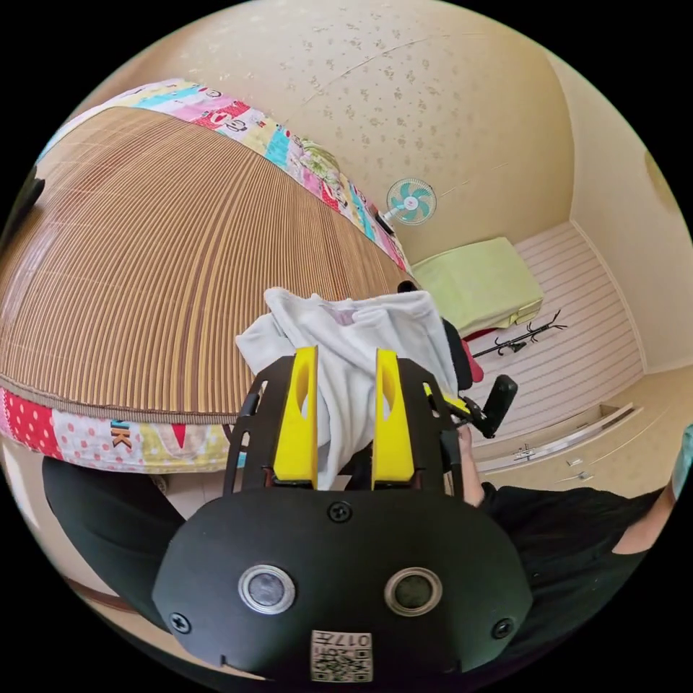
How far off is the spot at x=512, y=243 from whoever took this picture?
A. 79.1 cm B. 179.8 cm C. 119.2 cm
B
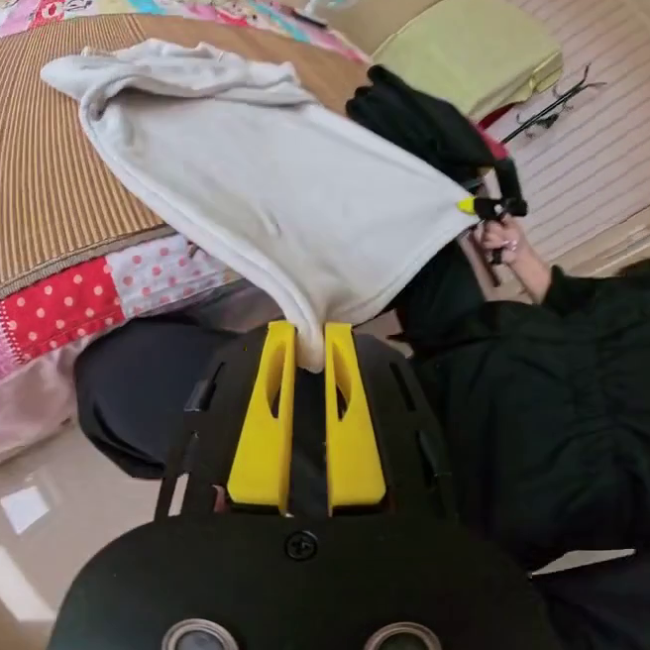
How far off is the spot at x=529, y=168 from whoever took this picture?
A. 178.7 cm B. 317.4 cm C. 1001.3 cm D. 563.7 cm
A
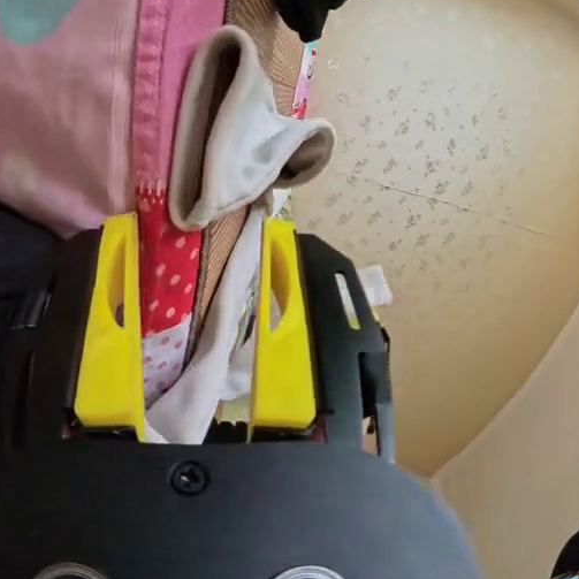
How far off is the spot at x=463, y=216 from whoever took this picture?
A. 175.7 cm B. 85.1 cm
A
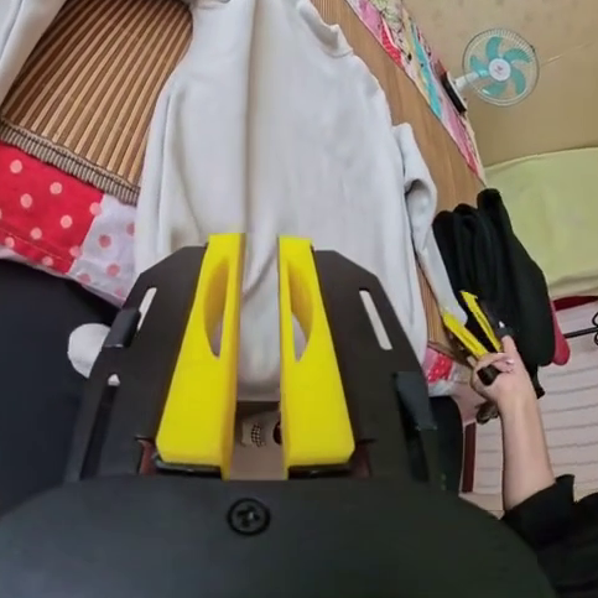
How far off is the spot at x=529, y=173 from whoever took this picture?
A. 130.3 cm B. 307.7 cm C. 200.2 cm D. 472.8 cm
C
